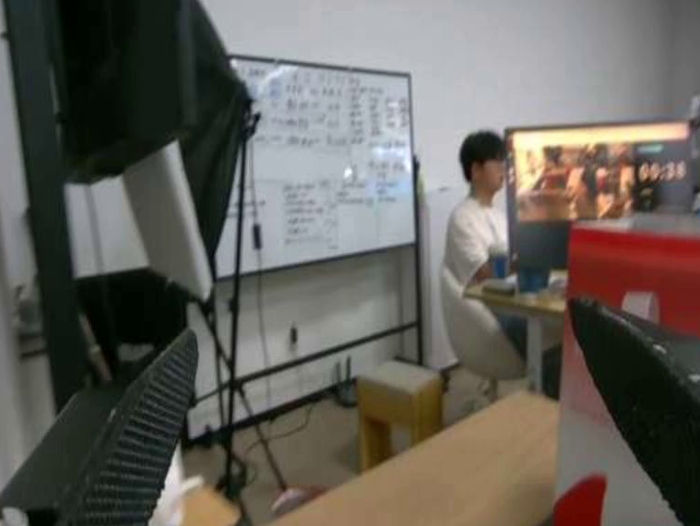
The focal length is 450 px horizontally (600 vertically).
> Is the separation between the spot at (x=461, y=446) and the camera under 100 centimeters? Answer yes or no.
Yes.
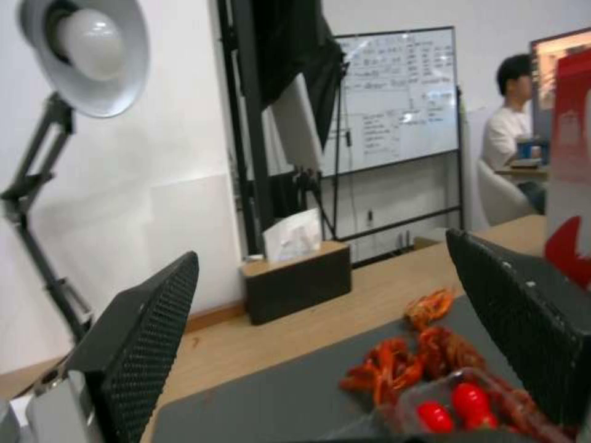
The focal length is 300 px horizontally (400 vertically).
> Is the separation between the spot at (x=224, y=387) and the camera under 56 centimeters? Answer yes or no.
Yes.
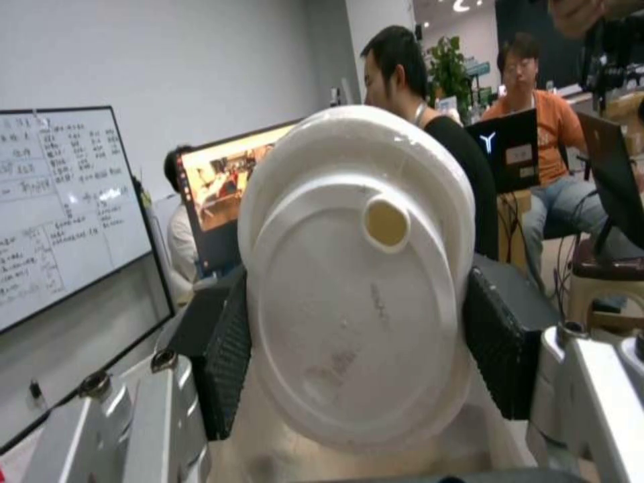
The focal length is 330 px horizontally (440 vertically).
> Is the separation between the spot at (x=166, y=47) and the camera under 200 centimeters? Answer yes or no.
No.
